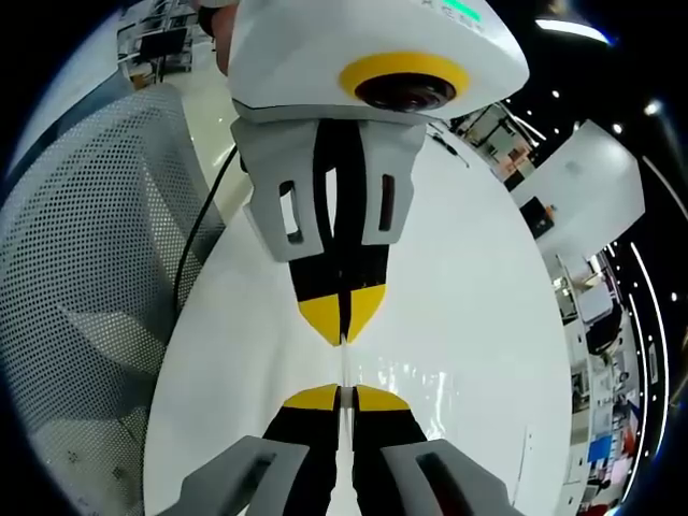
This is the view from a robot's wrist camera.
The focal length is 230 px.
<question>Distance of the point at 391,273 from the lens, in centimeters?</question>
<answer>Roughly 29.0 cm from the viewpoint.</answer>
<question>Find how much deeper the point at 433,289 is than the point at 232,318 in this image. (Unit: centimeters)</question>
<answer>The point at 433,289 is 13.3 cm farther back.</answer>
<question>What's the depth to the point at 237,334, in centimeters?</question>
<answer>That's 17.6 cm.</answer>
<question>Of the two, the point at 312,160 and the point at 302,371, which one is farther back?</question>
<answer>My answer is the point at 302,371.</answer>
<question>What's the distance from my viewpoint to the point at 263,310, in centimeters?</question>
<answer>Around 19.7 cm.</answer>
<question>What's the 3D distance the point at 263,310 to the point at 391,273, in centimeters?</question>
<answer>Close to 16.7 cm.</answer>
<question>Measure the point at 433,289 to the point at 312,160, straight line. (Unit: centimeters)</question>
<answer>Straight line: 27.6 cm.</answer>
